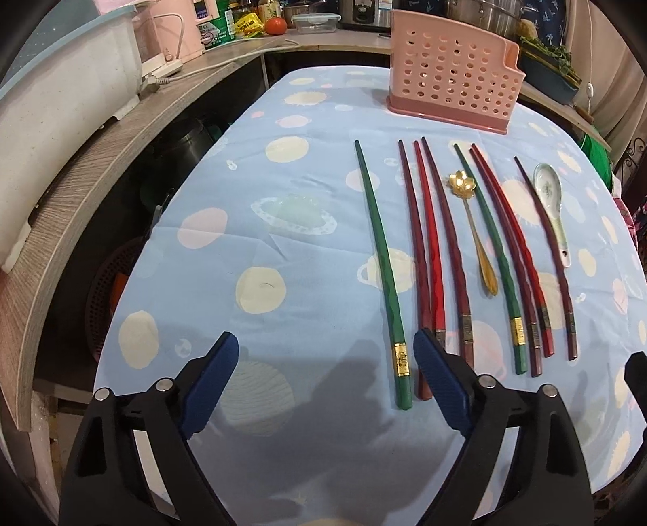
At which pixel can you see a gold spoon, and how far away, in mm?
(473, 226), 177 mm

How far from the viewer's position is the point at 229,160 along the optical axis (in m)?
0.237

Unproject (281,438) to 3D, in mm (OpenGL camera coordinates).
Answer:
(-24, -100, -114)

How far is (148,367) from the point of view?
0.133m

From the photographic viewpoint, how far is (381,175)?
0.210 meters

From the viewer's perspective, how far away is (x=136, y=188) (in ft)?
1.497

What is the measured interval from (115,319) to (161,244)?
0.080 metres

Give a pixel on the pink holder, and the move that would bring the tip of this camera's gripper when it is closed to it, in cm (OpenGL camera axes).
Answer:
(452, 67), offset (15.4, 26.8, -6.7)

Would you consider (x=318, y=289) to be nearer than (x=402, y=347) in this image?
No

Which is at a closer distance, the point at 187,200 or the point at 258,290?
the point at 258,290

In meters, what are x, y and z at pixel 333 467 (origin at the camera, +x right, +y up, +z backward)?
(0.005, -0.115, -0.104)

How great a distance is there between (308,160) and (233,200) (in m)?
0.081

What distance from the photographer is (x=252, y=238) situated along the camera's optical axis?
0.598 ft

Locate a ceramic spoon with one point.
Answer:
[552,202]

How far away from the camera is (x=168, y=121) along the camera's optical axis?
0.697ft

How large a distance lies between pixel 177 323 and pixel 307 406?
105 mm

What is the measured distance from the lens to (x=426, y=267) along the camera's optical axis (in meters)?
0.160

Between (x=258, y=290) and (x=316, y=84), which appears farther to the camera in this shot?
(x=316, y=84)

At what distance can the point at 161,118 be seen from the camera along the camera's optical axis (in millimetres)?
200

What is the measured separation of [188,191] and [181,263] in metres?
0.088
